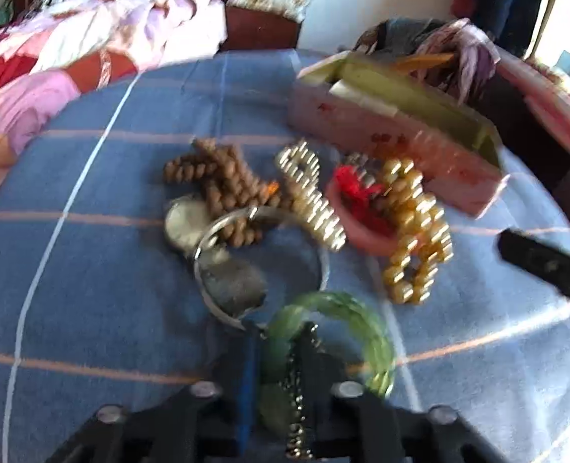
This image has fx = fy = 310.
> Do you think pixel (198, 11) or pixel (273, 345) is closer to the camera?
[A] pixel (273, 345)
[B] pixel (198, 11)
[A] pixel (273, 345)
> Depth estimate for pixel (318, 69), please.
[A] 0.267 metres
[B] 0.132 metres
[A] 0.267 metres
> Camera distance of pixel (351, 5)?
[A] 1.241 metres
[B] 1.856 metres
[B] 1.856 metres
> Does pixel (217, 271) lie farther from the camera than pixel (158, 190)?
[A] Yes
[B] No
[B] No
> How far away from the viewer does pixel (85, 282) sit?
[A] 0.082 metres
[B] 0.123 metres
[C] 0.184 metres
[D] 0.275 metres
[B] 0.123 metres
